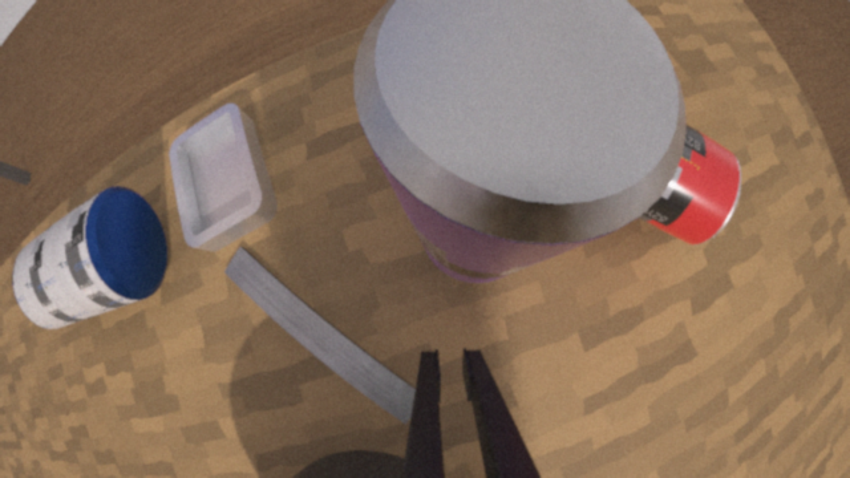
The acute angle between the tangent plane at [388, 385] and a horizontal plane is 0 degrees.
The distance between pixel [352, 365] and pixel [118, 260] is 135 millimetres.
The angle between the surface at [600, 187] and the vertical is 90 degrees.
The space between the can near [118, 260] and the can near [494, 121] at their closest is 153 millimetres.
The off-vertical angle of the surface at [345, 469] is 6 degrees.
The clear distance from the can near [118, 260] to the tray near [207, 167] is 22 millimetres.
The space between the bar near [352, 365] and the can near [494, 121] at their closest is 54 millimetres.
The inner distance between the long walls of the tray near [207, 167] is 42 millimetres.
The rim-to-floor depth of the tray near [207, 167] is 12 millimetres.
